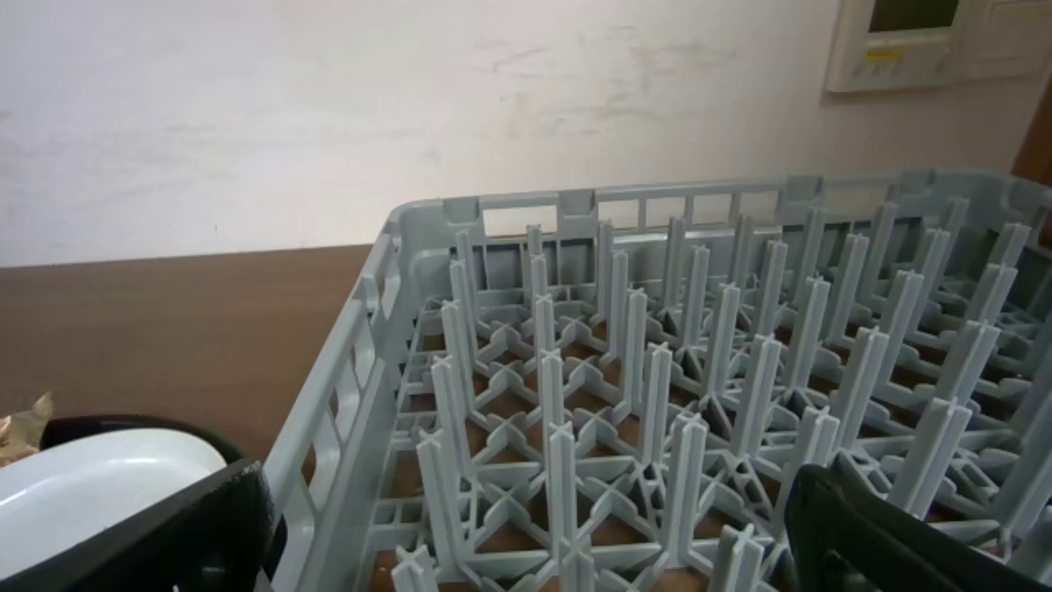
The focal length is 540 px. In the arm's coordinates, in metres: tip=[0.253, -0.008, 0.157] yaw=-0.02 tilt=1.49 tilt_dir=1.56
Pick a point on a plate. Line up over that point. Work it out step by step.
Plate: at (86, 484)
Going straight down, the gripper lands: below the picture
Error right in the picture ~ -0.275 m
Error up in the picture ~ 0.154 m
Picture right, in the arm's axes = (cos(yaw), sin(yaw)) = (cos(-0.02), sin(-0.02)) = (1.000, -0.020)
Picture up, in the arm's axes = (-sin(yaw), cos(yaw)) = (0.020, 1.000)
Move = error right * picture right + error up * picture up = -0.275 * (1.000, -0.020) + 0.154 * (0.020, 1.000) = (-0.272, 0.160) m
New position = tip + move = (0.253, -0.008) + (-0.272, 0.160) = (-0.019, 0.152) m
Distance to move = sqrt((-0.272)**2 + 0.160**2) = 0.316 m
Lined up before the move (within 0.02 m)? 0.316 >= 0.02, so no
